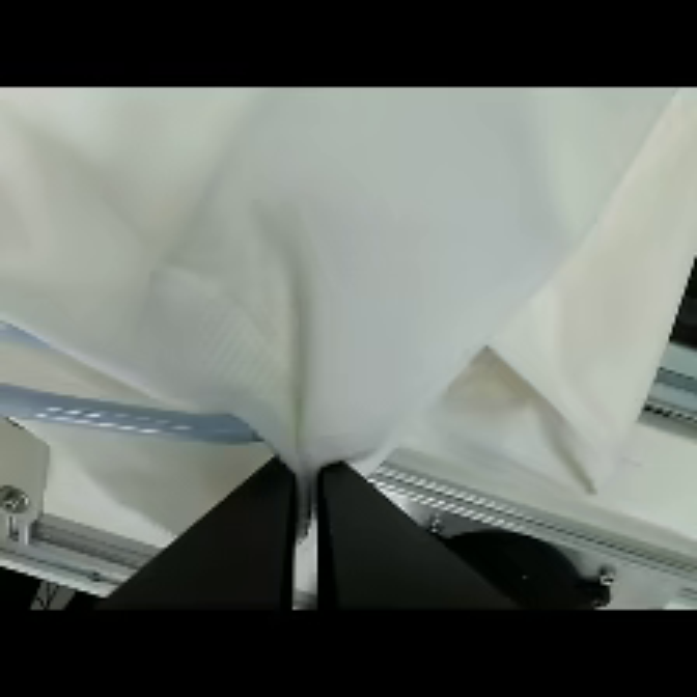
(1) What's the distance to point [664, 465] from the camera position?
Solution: about 37.7 cm
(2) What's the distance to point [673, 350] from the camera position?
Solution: about 34.2 cm
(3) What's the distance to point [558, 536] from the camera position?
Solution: about 41.2 cm
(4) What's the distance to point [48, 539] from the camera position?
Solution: about 48.5 cm
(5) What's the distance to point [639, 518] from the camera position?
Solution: about 39.8 cm
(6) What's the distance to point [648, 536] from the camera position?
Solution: about 40.3 cm
